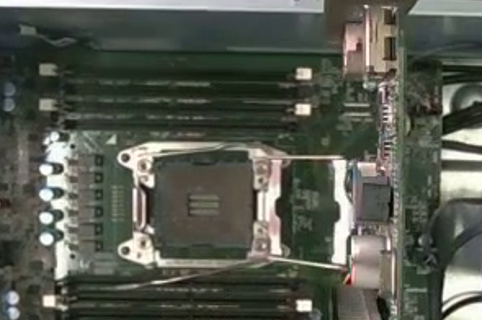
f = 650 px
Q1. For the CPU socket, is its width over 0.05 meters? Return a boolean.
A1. True

